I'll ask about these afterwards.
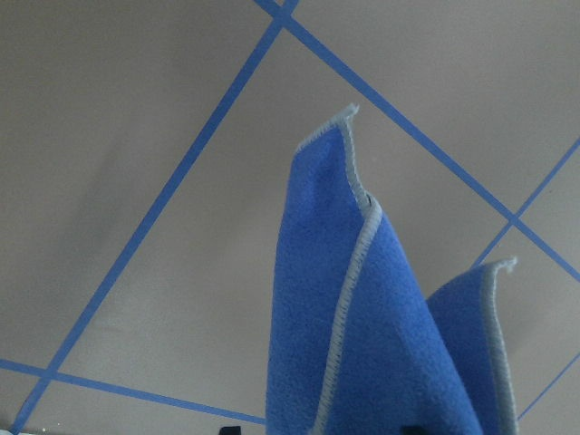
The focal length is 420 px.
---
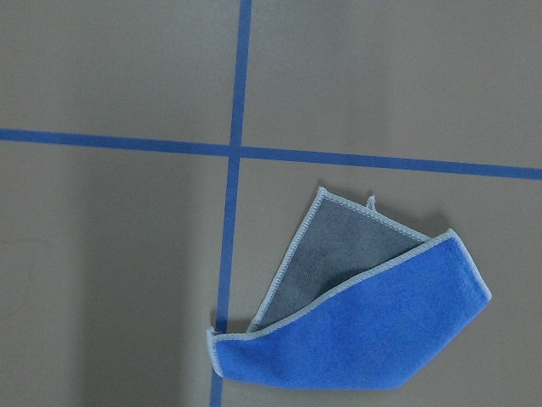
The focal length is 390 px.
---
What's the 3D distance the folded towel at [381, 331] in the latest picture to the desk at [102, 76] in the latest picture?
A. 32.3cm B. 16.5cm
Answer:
A. 32.3cm
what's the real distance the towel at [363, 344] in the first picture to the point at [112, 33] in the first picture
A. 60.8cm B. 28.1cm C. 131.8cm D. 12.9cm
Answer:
B. 28.1cm
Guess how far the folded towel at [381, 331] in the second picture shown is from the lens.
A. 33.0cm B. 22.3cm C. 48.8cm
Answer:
A. 33.0cm
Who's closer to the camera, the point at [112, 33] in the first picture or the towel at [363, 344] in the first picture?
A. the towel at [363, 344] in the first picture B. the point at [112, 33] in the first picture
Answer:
A. the towel at [363, 344] in the first picture
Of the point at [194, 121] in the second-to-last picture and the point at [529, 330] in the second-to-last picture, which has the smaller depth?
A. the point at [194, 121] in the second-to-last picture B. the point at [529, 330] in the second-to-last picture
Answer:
A. the point at [194, 121] in the second-to-last picture
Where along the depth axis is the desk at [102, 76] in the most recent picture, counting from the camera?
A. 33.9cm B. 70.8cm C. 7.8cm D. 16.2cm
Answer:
A. 33.9cm
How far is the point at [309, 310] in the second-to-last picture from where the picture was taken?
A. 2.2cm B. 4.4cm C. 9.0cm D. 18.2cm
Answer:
D. 18.2cm
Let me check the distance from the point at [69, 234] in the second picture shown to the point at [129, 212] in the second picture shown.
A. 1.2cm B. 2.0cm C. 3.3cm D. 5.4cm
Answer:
D. 5.4cm
